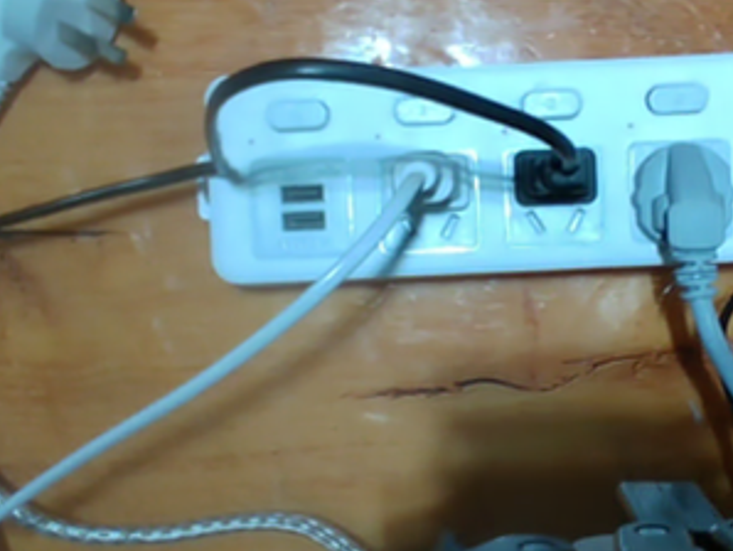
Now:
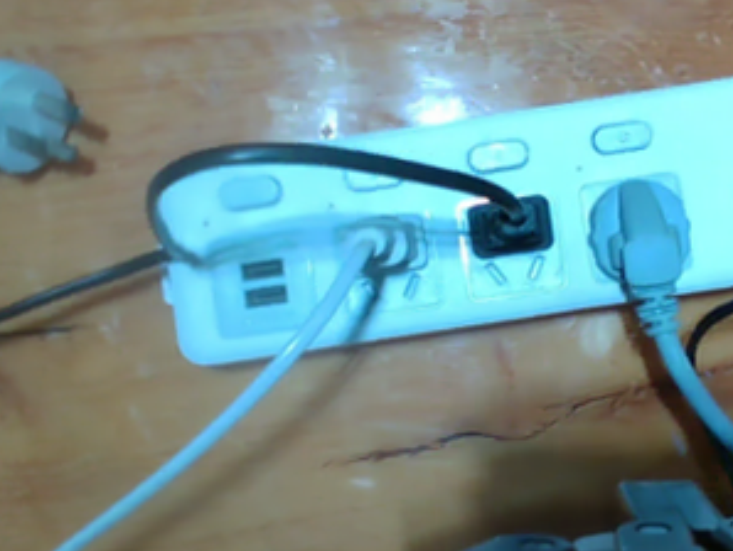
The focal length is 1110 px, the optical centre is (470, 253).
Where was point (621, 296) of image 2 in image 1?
[657, 258]
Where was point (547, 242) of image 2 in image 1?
[590, 196]
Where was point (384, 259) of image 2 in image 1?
[430, 195]
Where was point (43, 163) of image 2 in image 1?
[90, 63]
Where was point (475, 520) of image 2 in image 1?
[487, 468]
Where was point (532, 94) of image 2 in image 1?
[587, 46]
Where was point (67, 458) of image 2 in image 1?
[87, 362]
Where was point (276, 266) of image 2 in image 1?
[316, 192]
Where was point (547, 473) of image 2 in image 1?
[562, 426]
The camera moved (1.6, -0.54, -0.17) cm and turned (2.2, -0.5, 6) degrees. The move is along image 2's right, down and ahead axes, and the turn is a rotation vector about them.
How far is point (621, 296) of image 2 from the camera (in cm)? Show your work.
In image 1: (657, 258)
Lens distortion: small
Without the rotation = (657, 258) rotated by (-2.2, 0.5, -6) degrees = (669, 280)
Shift in x = 669 - 621 = 48 px
Pixels from centre = 669 - 470 = 199 px
Depth = (focal length * move right - pixels from centre * move ahead) / shift = (1110 * 1.6 - 199 * (-0.17)) / 48 = (1776 - (-33.83)) / 48 = 1809.83 / 48 = 37.7 cm
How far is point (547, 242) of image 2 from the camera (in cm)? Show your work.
In image 1: (590, 196)
Lens distortion: small
Without the rotation = (590, 196) rotated by (-2.2, 0.5, -6) degrees = (595, 226)
Shift in x = 595 - 547 = 48 px
Pixels from centre = 595 - 470 = 125 px
Depth = (focal length * move right - pixels from centre * move ahead) / shift = (1110 * 1.6 - 125 * (-0.17)) / 48 = (1776 - (-21.25)) / 48 = 1797.25 / 48 = 37.4 cm
